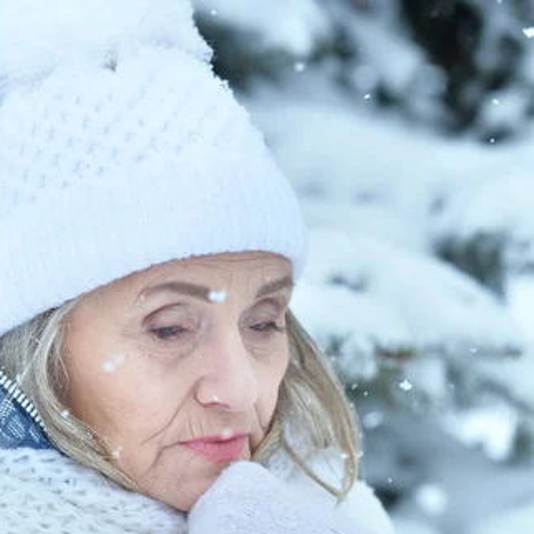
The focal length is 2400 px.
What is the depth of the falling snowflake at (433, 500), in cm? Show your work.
Edges: (415, 499), (448, 499)
Actual size ≈ 2.7 cm
Size in the image = 448 − 415 = 33 px
Distance = focal length × actual size ÷ size in the image = 2400 × 2.7 ÷ 33 = 196.4 cm
